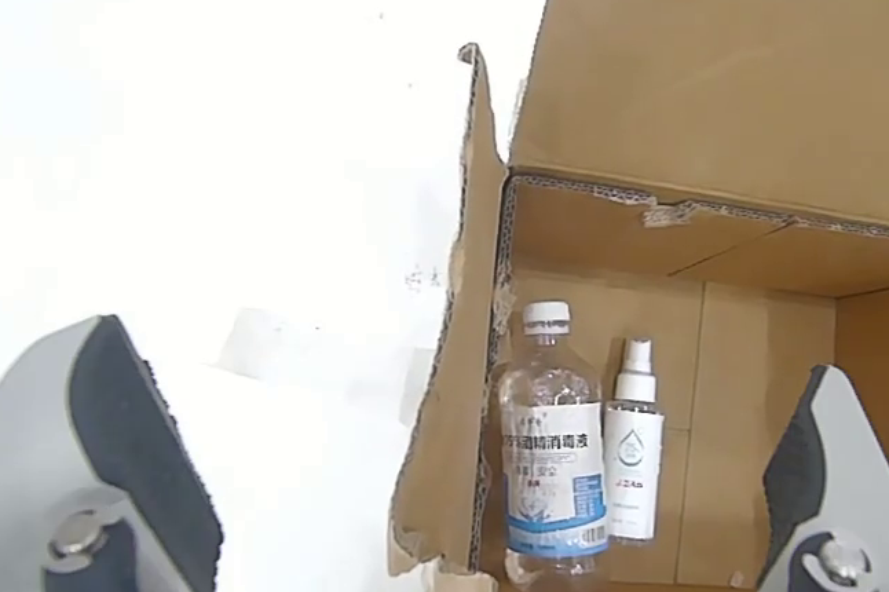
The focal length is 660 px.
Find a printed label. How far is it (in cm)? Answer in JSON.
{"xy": [556, 512], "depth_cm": 39.0}
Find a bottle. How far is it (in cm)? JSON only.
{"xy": [549, 395], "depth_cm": 40.3}
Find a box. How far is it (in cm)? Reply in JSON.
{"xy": [782, 149], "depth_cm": 30.3}
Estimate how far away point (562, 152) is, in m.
0.304
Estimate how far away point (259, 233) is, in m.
0.445
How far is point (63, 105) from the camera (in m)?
0.429
